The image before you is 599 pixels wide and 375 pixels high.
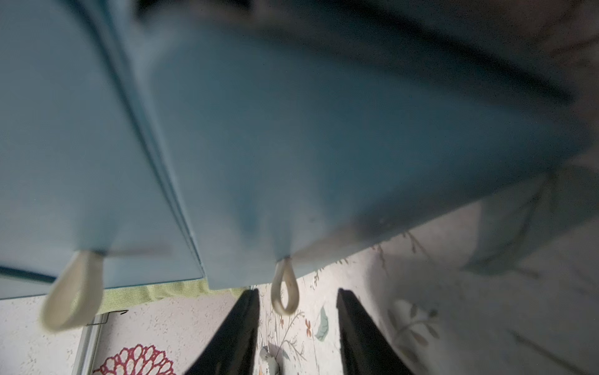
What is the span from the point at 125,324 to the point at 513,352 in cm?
79.2

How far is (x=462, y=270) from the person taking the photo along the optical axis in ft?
0.209

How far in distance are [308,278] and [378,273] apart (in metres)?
0.092

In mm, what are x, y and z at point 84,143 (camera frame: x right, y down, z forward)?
(-37, -6, 36)

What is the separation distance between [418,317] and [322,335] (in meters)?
0.095

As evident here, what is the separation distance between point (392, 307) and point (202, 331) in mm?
710

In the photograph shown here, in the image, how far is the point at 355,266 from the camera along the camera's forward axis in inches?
4.53

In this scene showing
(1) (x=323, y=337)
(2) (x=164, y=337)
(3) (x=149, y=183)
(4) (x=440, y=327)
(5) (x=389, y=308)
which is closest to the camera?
(3) (x=149, y=183)

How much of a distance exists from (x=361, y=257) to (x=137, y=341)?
2.417 feet

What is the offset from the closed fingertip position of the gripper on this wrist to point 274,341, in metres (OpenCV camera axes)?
(-0.030, 0.137, 0.173)

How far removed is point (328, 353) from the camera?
0.140 metres

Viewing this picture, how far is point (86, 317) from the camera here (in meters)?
0.073

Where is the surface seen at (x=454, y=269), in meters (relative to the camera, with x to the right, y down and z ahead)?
(0.050, 0.025, 0.066)

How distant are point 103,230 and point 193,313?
2.321 feet

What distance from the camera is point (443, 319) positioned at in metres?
0.069

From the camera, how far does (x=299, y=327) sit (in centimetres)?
19.1

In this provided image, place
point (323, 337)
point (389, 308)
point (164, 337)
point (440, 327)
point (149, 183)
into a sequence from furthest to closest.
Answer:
1. point (164, 337)
2. point (323, 337)
3. point (389, 308)
4. point (440, 327)
5. point (149, 183)

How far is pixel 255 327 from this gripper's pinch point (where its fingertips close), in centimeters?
2.3

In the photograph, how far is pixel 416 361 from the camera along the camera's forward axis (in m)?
0.077

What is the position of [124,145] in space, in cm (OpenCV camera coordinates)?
(-3.1, -0.6, 3.7)

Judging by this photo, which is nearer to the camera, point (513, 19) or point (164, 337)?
point (513, 19)

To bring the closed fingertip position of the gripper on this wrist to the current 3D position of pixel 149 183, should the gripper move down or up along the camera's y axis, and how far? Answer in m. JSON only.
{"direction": "up", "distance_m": 0.051}

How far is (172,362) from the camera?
56.8cm

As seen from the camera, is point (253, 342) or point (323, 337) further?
point (323, 337)

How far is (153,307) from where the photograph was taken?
1.958ft

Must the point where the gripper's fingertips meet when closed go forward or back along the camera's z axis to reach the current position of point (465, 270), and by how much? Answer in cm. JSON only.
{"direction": "back", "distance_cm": 3.2}

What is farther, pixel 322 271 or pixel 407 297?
pixel 322 271
